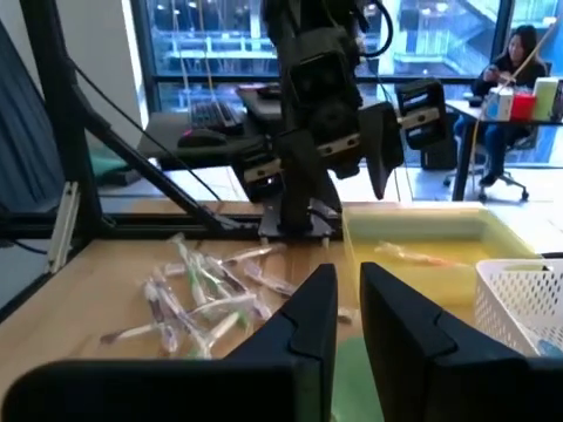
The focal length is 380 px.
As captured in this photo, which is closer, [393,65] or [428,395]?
[428,395]

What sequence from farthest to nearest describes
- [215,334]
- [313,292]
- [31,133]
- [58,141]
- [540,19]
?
[540,19] > [31,133] > [58,141] > [215,334] > [313,292]

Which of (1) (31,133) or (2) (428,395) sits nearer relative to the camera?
(2) (428,395)

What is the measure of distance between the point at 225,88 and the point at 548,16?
9.505 feet

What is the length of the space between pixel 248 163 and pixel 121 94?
3438mm

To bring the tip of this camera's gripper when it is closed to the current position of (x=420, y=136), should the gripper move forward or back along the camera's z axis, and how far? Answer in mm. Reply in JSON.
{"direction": "forward", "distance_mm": 214}

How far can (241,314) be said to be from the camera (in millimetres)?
477

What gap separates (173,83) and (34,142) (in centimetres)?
123.0

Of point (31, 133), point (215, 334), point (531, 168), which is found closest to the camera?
point (215, 334)

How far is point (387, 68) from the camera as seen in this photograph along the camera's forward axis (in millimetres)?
3358

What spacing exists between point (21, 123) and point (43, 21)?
2.600 metres

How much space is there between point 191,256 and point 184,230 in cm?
9.9

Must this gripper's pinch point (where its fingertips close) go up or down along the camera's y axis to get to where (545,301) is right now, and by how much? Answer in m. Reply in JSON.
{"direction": "down", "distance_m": 0.096}

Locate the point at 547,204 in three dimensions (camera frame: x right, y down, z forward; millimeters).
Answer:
(2109, -51, 2812)

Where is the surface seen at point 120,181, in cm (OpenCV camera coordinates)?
(-136.1, -25.5, 335.8)

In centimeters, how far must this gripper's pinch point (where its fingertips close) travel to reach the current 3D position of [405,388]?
4.3

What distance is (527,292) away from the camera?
1.445 feet

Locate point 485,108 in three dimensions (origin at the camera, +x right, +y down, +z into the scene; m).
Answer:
(1.190, -0.601, 2.109)

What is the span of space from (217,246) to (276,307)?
0.643ft

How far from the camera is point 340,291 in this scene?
0.533 meters

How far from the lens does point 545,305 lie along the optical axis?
1.457ft

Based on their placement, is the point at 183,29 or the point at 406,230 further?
the point at 183,29

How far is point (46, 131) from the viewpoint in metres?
2.963

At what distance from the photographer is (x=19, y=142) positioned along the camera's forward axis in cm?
267.6

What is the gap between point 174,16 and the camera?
131.06 inches

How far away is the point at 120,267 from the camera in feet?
2.002

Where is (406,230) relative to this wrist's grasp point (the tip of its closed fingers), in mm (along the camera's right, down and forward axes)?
(196, 15, 532)
